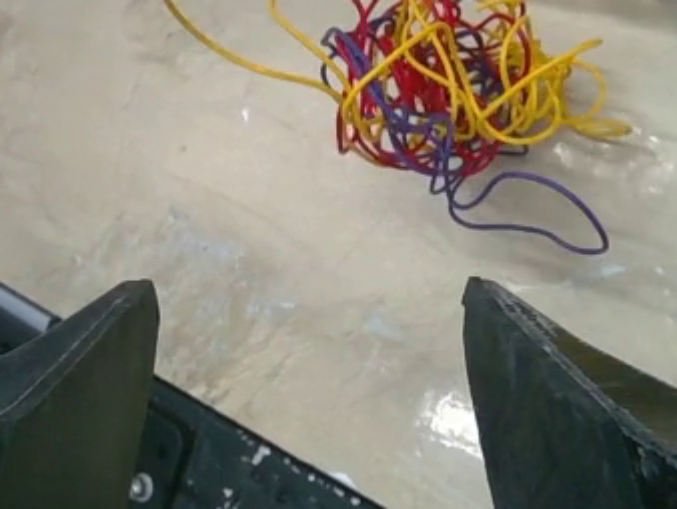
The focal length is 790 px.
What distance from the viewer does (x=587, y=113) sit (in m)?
0.309

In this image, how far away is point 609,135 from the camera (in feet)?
0.999

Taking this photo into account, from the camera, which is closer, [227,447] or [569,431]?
[569,431]

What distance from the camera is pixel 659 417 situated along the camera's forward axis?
0.083 metres

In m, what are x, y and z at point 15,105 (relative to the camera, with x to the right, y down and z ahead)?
(-0.216, -0.100, 0.513)

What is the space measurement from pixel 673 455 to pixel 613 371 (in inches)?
1.20

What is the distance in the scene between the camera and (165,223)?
16.66 inches

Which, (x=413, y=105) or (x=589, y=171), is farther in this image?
(x=589, y=171)

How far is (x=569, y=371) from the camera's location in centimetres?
9.8

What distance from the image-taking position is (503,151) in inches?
12.82

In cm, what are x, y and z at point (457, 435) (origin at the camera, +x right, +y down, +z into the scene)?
(4.7, 7.2, 32.1)

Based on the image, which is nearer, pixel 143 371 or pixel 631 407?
pixel 631 407

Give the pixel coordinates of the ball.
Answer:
(457, 85)

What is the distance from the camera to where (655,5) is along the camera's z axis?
0.302m

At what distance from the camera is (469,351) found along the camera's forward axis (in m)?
0.144

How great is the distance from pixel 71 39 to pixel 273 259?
0.227 metres

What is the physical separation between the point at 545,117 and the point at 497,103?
0.153 feet
